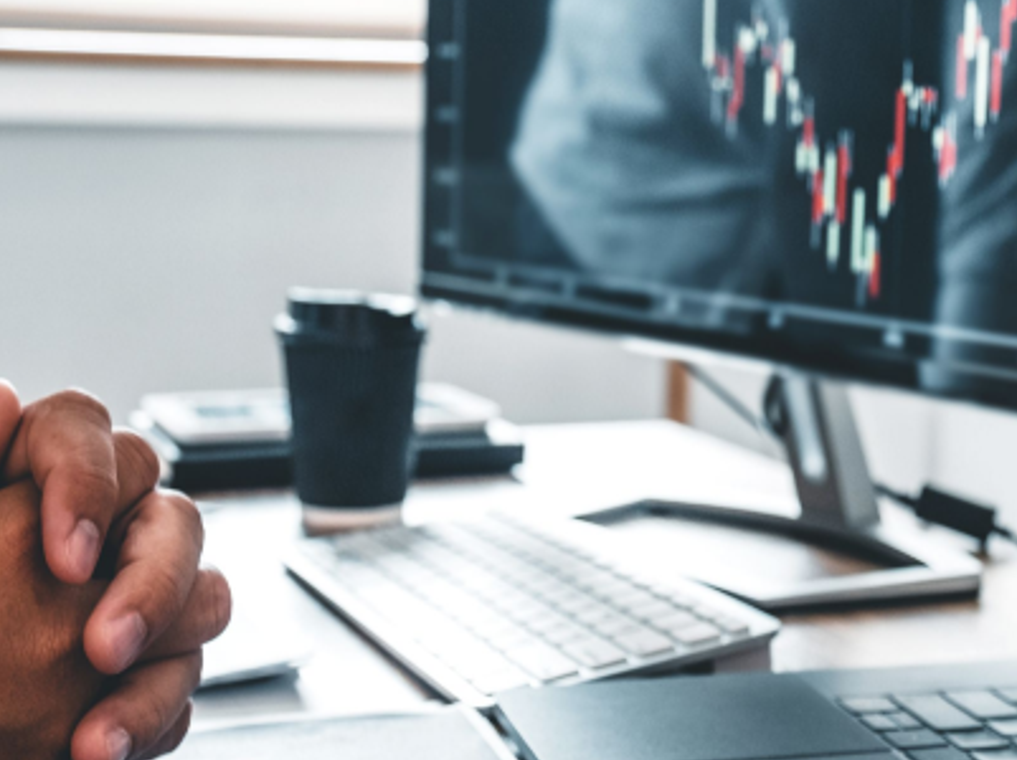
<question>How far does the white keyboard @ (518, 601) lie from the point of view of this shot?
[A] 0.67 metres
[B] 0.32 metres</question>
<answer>A</answer>
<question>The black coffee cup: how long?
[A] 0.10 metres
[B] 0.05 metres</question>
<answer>A</answer>
